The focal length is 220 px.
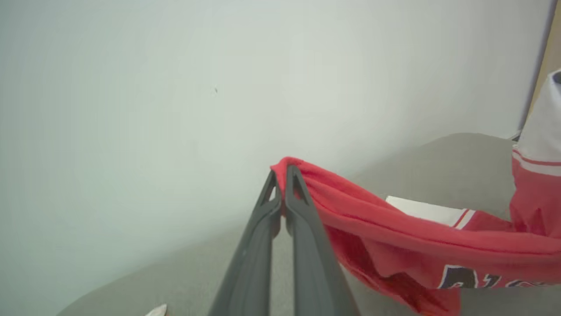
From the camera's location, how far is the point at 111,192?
0.425 meters

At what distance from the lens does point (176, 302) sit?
1.007ft

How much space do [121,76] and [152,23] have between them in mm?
112

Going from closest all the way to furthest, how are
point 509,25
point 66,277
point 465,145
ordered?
point 66,277, point 465,145, point 509,25

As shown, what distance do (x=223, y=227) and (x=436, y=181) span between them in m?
0.511

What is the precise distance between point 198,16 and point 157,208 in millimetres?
412

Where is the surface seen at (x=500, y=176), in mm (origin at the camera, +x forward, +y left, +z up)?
(410, -451, -38)

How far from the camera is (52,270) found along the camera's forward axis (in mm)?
409

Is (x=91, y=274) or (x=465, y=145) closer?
(x=91, y=274)

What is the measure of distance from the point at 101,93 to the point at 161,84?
10.5cm

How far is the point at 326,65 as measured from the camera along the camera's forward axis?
541 mm

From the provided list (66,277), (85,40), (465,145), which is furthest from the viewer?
(465,145)

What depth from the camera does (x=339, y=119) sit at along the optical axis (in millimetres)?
602

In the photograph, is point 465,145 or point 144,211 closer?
point 144,211

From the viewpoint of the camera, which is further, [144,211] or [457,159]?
[457,159]

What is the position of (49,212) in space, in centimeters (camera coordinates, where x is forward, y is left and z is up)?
(38.7, 45.6, -10.7)

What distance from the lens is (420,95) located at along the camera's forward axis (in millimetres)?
706

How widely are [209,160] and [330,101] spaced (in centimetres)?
34.7

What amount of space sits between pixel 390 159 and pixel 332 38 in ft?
1.451

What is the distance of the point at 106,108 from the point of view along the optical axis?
0.389 metres

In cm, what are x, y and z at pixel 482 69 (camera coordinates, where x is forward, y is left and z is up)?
(81.1, -79.9, 35.3)

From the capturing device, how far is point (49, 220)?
390mm

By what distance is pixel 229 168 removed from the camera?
51.2cm
